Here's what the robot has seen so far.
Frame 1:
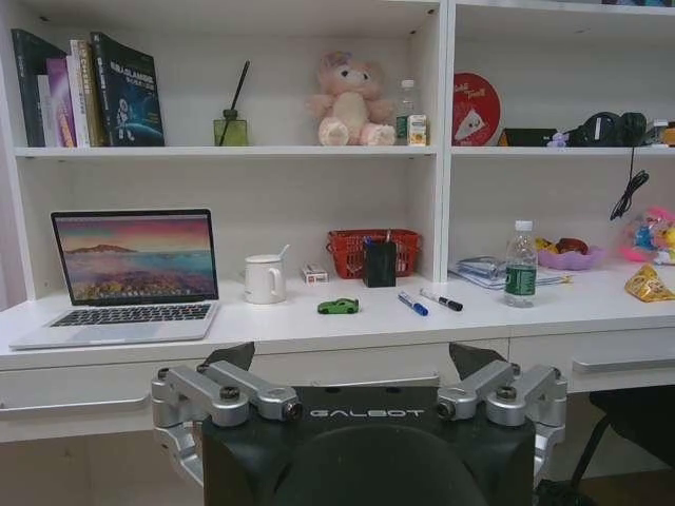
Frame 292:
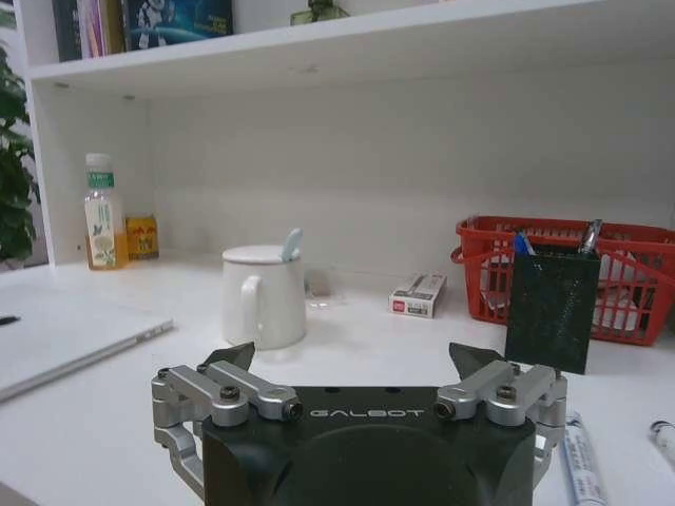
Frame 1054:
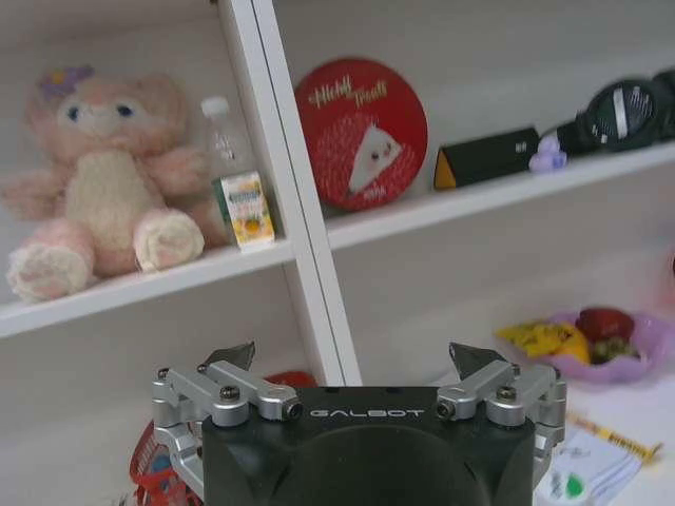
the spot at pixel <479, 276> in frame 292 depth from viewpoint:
498 mm.
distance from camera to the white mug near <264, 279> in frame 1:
890 mm.
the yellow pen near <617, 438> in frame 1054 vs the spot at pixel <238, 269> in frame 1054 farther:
The yellow pen near <617, 438> in frame 1054.
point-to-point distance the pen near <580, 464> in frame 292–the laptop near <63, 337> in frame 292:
462 mm.
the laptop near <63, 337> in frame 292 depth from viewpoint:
421 mm.
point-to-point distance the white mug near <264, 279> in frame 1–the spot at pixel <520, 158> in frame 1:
854 mm.
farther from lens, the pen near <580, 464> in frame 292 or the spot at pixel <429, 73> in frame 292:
The spot at pixel <429, 73> in frame 292.
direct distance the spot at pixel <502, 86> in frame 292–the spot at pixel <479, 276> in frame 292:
299 mm.
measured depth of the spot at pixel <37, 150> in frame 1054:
571 mm.
